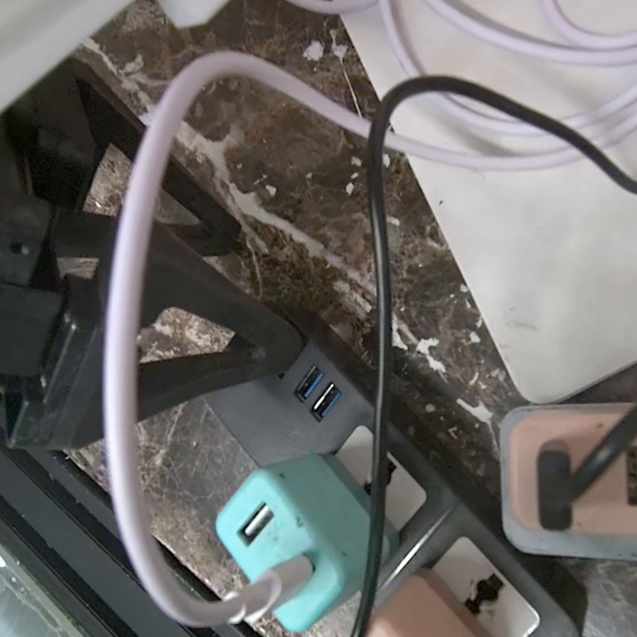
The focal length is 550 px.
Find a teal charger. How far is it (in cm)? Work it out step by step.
Pixel: (301, 508)
Edge pixels: (256, 471), (350, 593)
Apparent size = √((350 - 256)² + (593 - 471)²) = 154 px
Real size ≈ 4.3 cm
Distance from the camera = focal length × real size / apparent size = 550 × 4.3 / 154 = 15.4 cm
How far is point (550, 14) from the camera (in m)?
0.189
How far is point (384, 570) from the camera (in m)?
0.190
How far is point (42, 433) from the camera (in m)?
0.150
